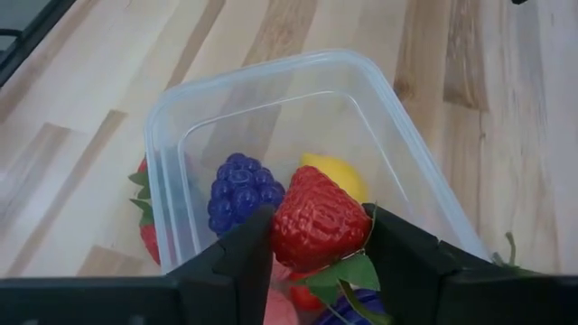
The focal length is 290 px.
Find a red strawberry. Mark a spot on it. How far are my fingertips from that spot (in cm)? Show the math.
Where the fingertips would meet: at (318, 214), depth ≈ 10.9 cm
Red strawberry: at (321, 221), depth ≈ 8.6 cm
Ahead = object depth − fingertip depth = 8.6 − 10.9 = -2.3 cm
Right of the fingertips ≈ -0.1 cm
Down from the fingertips ≈ -0.2 cm
Straight-line distance = √(ahead² + right² + down²) = √((-2.3)² + (-0.1)² + (-0.2)²) = 2.3 cm
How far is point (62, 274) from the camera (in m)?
0.190
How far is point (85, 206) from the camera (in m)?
0.208
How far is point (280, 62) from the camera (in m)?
0.158
